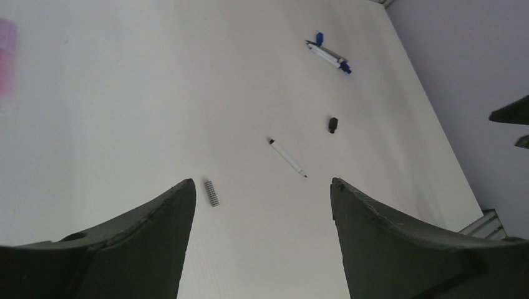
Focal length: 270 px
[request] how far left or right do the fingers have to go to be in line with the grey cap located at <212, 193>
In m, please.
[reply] 0.071 metres to the left
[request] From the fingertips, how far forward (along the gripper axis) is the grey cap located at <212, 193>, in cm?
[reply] 10.7 centimetres
